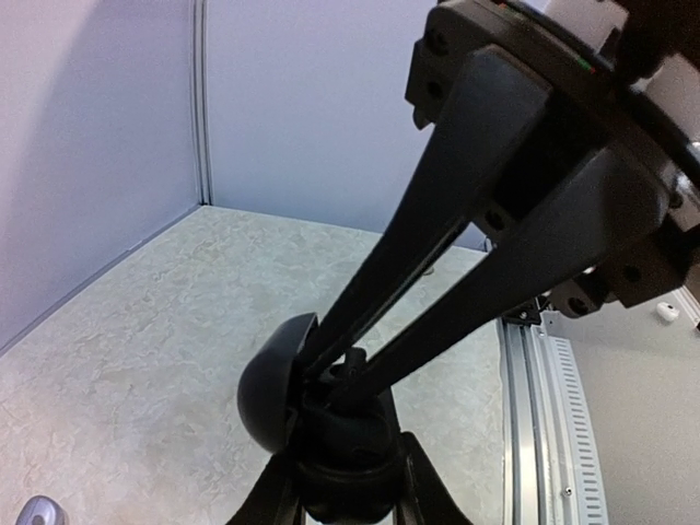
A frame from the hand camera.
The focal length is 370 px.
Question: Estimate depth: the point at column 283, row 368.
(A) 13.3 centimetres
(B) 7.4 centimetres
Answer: B

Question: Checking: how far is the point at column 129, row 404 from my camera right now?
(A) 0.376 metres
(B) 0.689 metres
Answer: A

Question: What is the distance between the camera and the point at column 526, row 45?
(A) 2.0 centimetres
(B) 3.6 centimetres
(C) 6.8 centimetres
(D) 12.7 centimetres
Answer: C

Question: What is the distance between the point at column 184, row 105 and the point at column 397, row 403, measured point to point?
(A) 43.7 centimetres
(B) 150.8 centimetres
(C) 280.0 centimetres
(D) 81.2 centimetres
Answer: D

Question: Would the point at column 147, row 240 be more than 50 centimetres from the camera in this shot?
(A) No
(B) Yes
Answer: B

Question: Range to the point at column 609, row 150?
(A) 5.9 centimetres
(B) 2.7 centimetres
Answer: A

